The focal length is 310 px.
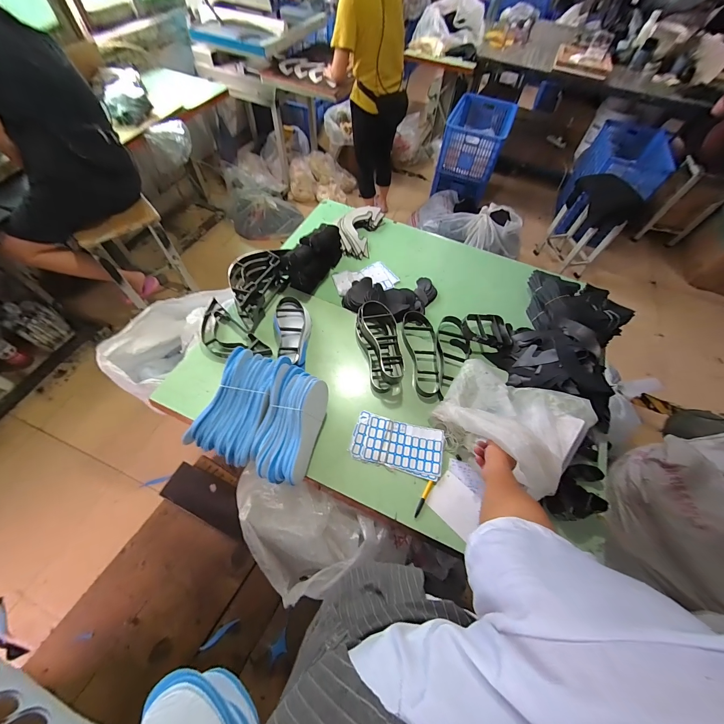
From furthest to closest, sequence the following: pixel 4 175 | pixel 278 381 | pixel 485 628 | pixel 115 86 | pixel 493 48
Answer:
pixel 493 48, pixel 115 86, pixel 4 175, pixel 278 381, pixel 485 628

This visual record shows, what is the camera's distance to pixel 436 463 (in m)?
0.773

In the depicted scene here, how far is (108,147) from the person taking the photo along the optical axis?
3.946 feet

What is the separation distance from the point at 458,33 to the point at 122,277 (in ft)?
8.025

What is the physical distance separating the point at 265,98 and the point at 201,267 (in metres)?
1.122

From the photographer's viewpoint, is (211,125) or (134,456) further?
(211,125)

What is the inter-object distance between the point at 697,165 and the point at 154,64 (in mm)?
2918

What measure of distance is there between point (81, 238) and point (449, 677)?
1.755 m

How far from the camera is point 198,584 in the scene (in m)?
1.081

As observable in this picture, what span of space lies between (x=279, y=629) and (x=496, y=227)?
2084 mm

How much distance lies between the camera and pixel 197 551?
1132 mm

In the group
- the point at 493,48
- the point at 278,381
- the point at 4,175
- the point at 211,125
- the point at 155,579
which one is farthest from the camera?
the point at 211,125

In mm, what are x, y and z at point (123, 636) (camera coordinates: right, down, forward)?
(-792, 913, 1014)

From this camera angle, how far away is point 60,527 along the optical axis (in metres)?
1.286

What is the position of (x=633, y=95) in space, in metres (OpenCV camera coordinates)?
(1.432, -1.407, 1.609)

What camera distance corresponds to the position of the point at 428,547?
0.758 m

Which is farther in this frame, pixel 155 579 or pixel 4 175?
pixel 4 175

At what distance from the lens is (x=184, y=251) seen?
206.5cm

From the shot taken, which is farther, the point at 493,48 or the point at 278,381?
the point at 493,48

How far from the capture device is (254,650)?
1.029 metres

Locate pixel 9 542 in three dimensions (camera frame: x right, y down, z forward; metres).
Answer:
(-1.449, 0.741, 1.253)

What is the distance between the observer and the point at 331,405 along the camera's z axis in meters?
0.855

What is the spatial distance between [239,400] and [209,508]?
75.1 centimetres
